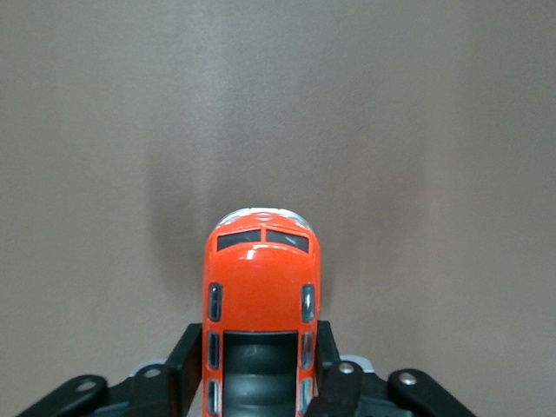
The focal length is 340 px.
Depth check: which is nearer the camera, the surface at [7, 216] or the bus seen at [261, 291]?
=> the bus seen at [261, 291]
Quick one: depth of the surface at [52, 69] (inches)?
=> ~6 inches
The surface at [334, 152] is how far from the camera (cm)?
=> ~17 centimeters
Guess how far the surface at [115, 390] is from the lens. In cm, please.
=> ~11 centimeters
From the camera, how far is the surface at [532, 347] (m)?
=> ~0.18 meters
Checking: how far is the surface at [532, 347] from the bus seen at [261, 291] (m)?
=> ~0.16 meters
